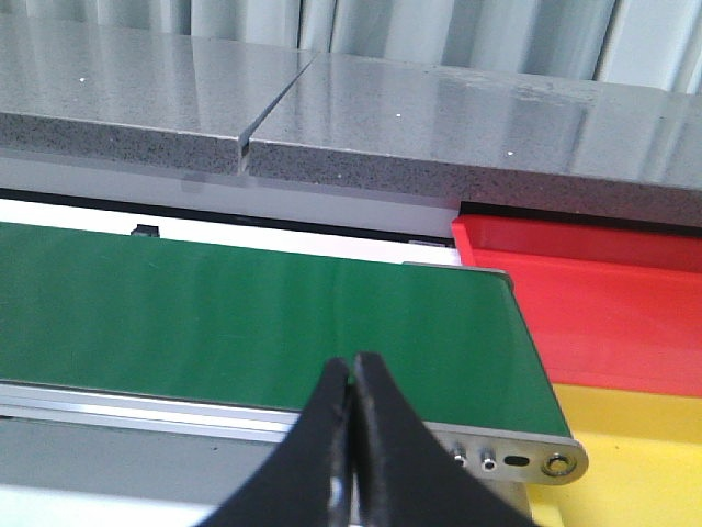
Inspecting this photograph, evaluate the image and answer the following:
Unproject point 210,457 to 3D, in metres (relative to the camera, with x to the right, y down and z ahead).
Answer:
(-0.079, 0.112, 0.296)

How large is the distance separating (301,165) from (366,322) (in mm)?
248

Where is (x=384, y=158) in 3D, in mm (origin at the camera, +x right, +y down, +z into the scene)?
(28, -87, 503)

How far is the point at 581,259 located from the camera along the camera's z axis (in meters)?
0.54

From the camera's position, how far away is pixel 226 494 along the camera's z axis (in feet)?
0.92

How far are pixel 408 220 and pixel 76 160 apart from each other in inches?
13.39

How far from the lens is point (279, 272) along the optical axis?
0.34m

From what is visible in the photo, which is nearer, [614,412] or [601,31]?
[614,412]

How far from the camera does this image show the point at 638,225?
0.52 metres

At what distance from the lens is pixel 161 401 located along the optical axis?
0.794 ft

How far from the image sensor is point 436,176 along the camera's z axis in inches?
19.94

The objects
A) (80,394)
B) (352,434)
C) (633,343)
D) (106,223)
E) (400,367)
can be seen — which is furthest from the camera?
(106,223)

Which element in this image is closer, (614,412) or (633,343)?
(614,412)

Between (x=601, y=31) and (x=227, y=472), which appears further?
(x=601, y=31)

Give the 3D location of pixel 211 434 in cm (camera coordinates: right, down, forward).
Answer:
(-6.5, 8.3, 24.6)

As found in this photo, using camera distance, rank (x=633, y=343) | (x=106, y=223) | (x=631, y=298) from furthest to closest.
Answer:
(x=106, y=223)
(x=631, y=298)
(x=633, y=343)

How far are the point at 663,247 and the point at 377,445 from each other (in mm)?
537

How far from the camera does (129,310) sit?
297 millimetres

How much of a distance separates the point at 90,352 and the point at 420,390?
0.531 feet

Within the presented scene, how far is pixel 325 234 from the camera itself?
557 millimetres

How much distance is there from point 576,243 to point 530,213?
5.5 centimetres

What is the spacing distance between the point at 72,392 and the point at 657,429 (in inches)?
12.76

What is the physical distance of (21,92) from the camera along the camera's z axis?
1.851 feet
